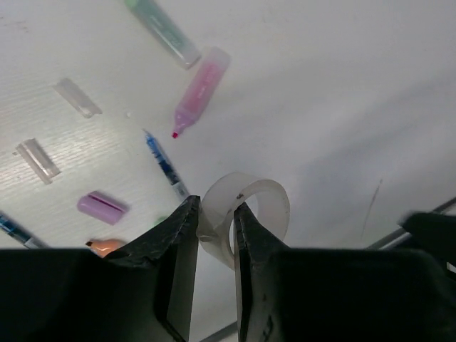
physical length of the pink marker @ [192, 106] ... 4.2 inches
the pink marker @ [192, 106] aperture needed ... 1.0 inches
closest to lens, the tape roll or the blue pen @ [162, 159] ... The tape roll
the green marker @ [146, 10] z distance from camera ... 10.4 inches
